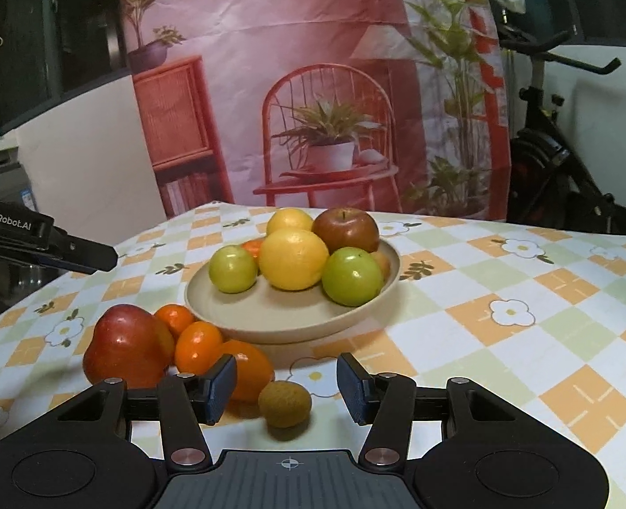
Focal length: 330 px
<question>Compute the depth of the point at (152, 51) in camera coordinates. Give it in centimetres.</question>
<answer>72.6</answer>
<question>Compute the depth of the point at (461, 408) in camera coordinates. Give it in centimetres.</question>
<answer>7.0</answer>
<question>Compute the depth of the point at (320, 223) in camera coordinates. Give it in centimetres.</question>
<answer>31.1</answer>
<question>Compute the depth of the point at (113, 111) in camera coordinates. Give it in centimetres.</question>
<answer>100.9</answer>
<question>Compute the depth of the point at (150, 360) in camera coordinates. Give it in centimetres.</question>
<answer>17.7</answer>
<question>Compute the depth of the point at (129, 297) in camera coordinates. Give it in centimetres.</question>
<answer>34.4</answer>
